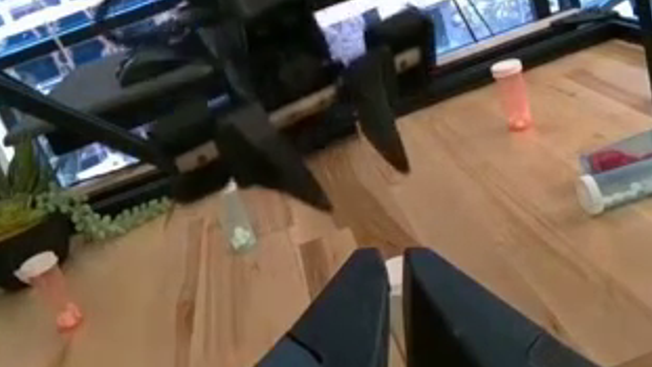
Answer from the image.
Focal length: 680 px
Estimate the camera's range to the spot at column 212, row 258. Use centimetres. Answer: Around 58.9 cm
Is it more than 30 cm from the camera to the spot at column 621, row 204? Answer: Yes
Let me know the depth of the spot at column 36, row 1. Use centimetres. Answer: Around 305.6 cm
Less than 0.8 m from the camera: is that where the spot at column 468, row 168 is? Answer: Yes
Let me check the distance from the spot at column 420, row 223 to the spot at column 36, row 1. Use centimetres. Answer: Around 300.4 cm
